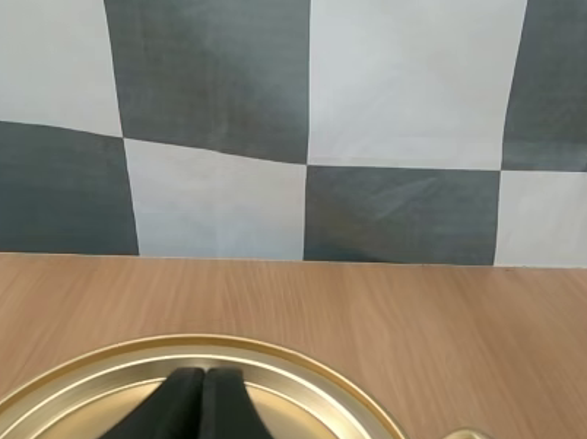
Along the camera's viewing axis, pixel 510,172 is 46.1 centimetres out.
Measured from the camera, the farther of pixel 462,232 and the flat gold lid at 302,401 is pixel 462,232.
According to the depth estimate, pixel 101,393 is 23.4 centimetres from the camera.
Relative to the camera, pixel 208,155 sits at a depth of 45.7 centimetres.
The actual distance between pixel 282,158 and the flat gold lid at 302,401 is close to 25.0 centimetres.
